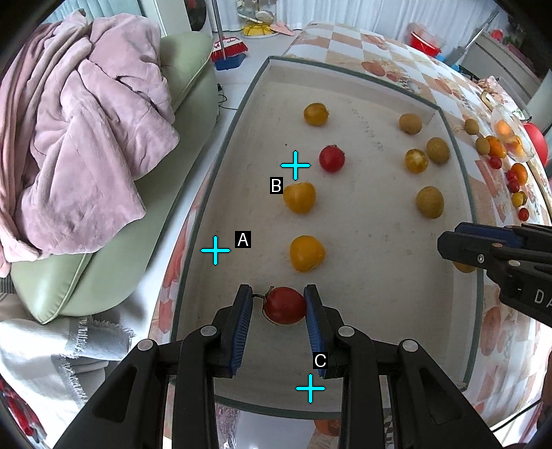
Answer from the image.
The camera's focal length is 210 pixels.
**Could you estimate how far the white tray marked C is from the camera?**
0.114 m

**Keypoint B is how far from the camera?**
0.160 m

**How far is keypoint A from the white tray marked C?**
0.114 m

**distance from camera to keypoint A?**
0.138 m

